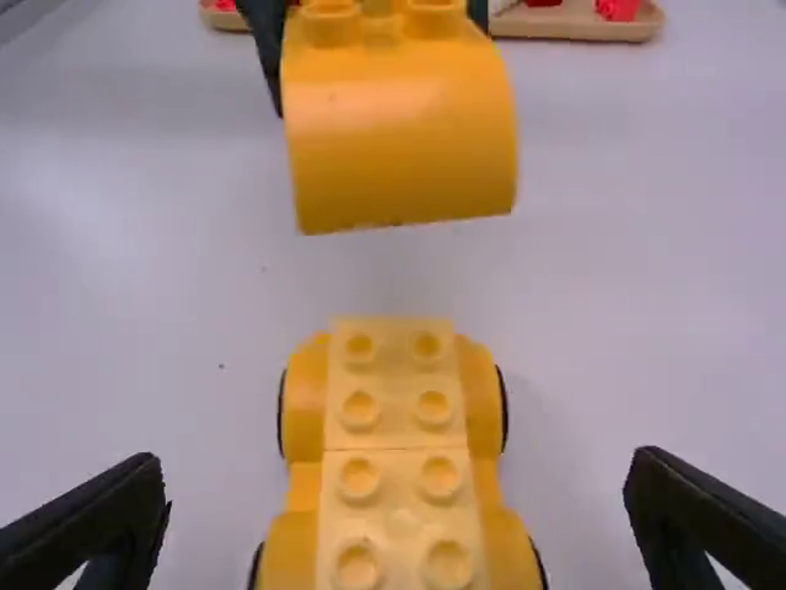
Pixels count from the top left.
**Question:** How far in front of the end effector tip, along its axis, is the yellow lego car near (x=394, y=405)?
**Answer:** 2.0 cm

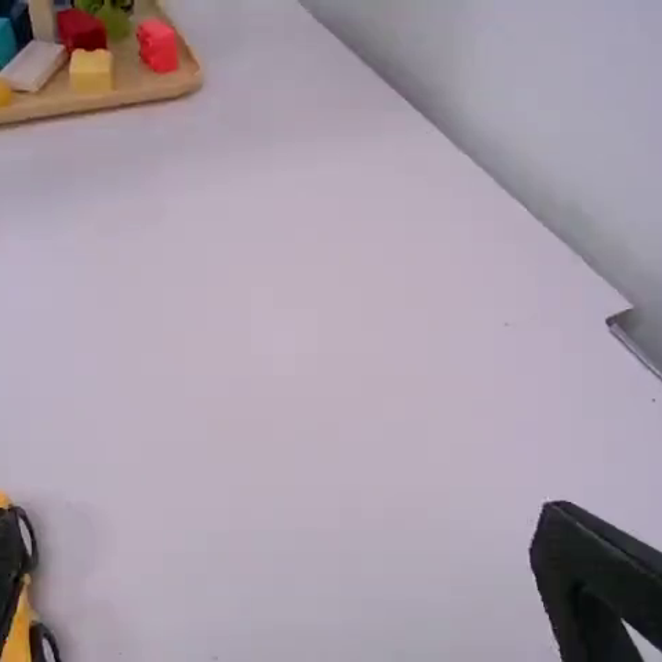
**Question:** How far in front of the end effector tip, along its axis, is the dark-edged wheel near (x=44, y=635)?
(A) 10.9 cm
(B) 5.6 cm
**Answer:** (B) 5.6 cm

